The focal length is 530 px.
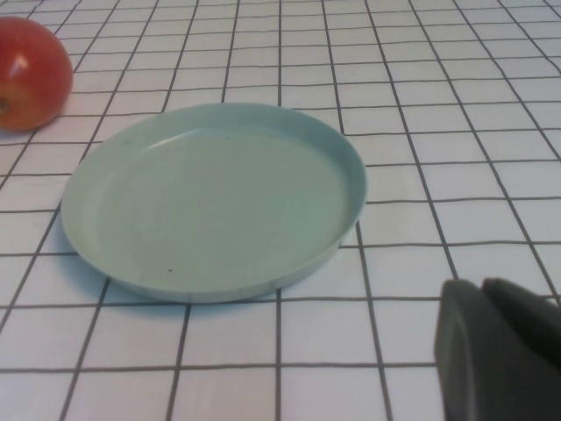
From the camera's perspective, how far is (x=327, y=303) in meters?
0.29

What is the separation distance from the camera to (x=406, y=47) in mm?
538

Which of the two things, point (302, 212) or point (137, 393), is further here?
point (302, 212)

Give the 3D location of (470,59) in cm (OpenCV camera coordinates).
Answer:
(18.2, -15.5, 51.1)

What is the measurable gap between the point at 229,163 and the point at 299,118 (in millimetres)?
62

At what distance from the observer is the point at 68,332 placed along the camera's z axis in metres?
0.28

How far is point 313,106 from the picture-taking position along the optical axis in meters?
0.46

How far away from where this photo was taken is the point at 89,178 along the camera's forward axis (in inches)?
14.10

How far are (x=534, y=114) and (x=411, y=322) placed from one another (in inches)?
9.61

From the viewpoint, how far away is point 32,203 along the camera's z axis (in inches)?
14.58

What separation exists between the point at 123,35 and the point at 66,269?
38.1 centimetres

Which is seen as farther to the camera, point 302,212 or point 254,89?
point 254,89

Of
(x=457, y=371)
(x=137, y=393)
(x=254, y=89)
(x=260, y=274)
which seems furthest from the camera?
(x=254, y=89)

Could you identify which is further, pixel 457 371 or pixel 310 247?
pixel 310 247

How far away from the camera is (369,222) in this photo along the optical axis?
336mm

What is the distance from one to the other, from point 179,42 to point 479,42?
31.3cm

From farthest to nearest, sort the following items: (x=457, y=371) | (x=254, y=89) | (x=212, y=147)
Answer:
(x=254, y=89) → (x=212, y=147) → (x=457, y=371)

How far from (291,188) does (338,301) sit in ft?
0.32

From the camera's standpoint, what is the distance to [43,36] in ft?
1.39

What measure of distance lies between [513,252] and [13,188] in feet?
1.11

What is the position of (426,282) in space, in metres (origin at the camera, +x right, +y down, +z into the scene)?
(0.082, 0.034, 0.295)

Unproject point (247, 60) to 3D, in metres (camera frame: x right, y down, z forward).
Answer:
(-0.031, -0.162, 0.537)

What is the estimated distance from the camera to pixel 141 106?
0.47 meters
